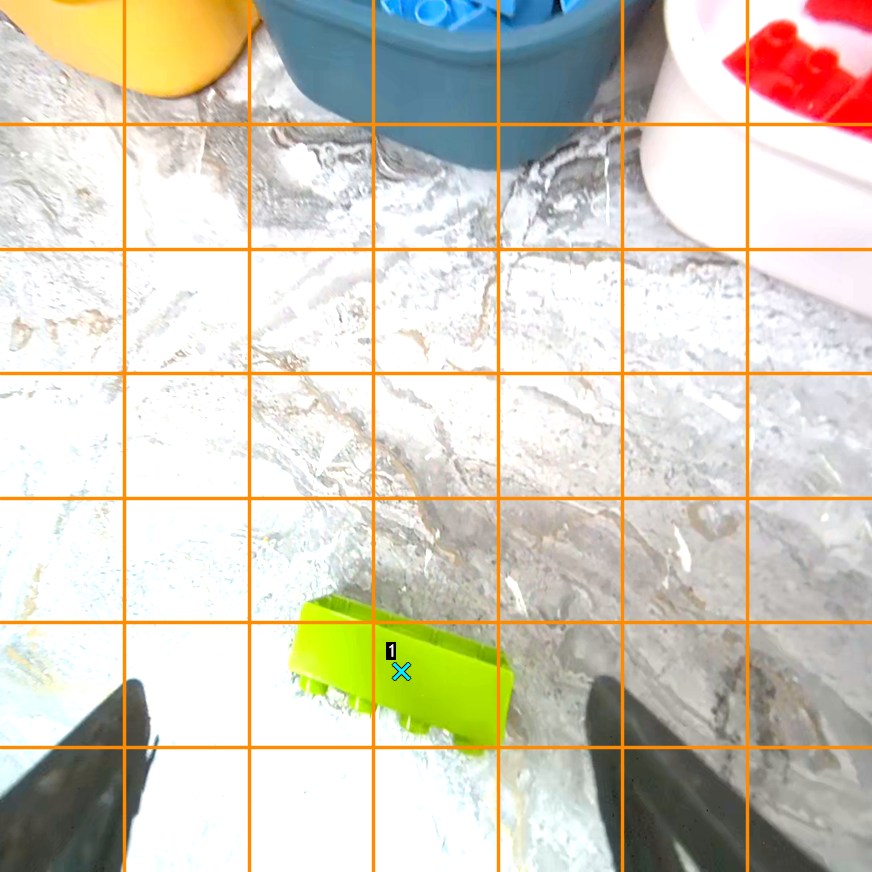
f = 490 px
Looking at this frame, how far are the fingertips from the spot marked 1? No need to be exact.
Around 0.05 m to the spot marked 1.
